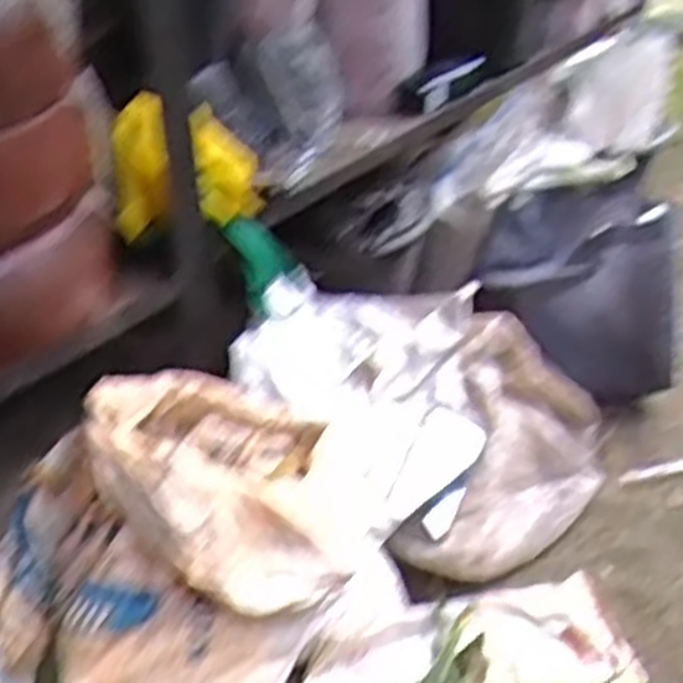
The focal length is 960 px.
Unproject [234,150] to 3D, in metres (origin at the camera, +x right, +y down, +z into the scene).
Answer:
(-0.124, -0.221, 1.117)

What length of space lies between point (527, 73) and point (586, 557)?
744 millimetres

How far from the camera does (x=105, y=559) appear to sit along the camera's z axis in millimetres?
805

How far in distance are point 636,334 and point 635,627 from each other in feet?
1.362

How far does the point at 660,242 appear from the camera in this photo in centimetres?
125.0

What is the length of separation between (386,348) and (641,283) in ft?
1.112

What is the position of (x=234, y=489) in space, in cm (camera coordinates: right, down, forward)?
(-9.6, 13.3, 85.4)

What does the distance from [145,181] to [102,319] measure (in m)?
0.177

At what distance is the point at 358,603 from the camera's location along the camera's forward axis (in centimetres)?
104.2

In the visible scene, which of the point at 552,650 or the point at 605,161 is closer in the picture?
the point at 552,650

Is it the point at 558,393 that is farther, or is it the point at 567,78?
the point at 567,78

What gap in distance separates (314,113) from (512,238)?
348mm

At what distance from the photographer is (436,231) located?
4.722 ft

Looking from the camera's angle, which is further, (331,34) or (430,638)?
(331,34)

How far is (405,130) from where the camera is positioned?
1434 mm

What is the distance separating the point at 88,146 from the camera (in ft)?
3.325

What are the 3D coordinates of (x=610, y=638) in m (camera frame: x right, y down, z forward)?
(0.285, 0.316, 1.022)

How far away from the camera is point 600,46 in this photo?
1482 mm

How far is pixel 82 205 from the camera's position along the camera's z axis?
1.004 metres

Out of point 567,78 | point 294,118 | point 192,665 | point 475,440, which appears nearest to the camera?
point 192,665

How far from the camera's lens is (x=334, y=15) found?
1.302 metres

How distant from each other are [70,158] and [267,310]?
32.9cm

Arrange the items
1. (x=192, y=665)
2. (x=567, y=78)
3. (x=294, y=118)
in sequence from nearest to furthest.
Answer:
1. (x=192, y=665)
2. (x=294, y=118)
3. (x=567, y=78)
